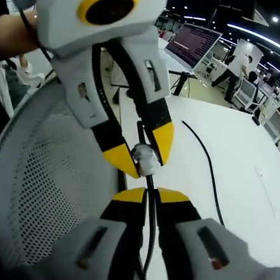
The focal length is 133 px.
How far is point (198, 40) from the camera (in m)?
0.52
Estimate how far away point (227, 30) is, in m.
3.94
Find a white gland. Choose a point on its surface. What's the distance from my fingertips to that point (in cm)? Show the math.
Where the fingertips would meet: at (156, 190), depth ≈ 12.5 cm
White gland: at (143, 155), depth ≈ 11.9 cm
Ahead = object depth − fingertip depth = 11.9 − 12.5 = -0.6 cm
Right of the fingertips ≈ -1.3 cm
Down from the fingertips ≈ -3.8 cm
Straight-line distance = √(ahead² + right² + down²) = √((-0.6)² + (-1.3)² + (-3.8)²) = 4.1 cm
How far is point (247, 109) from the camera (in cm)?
230.5
